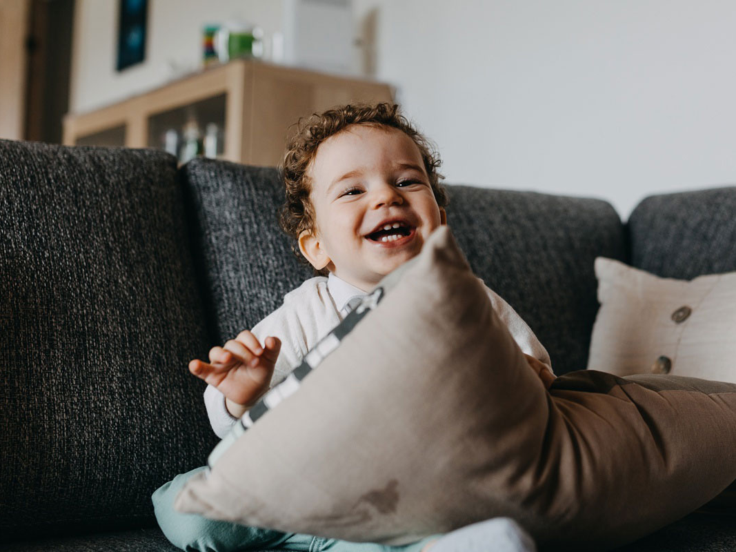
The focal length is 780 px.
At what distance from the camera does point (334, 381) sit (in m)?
0.63

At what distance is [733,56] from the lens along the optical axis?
1826 mm

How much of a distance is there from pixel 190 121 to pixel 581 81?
1.43m

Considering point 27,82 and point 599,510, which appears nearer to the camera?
point 599,510

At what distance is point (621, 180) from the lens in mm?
2092

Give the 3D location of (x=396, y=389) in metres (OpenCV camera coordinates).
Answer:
(0.02, 0.09, 0.61)

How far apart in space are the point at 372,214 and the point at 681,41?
1332 millimetres

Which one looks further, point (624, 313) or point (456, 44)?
point (456, 44)

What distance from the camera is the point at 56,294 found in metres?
0.98

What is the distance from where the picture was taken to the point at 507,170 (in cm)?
242

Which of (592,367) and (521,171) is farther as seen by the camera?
(521,171)

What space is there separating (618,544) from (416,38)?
7.49 ft

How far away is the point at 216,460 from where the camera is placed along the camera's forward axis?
66 cm

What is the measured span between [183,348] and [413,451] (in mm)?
518

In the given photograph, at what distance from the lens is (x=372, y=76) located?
2979mm

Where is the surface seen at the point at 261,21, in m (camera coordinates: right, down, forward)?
(-0.45, -1.08, 3.33)

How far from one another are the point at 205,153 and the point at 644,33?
5.06 feet

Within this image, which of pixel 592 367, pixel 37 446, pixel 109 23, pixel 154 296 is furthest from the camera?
pixel 109 23

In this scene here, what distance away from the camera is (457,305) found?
2.02 ft

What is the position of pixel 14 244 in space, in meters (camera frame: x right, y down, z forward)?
(-0.44, -0.04, 0.97)

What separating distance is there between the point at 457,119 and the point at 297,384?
2062mm

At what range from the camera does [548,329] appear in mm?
1373

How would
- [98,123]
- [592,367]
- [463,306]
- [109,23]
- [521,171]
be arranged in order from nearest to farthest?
[463,306] < [592,367] < [521,171] < [98,123] < [109,23]
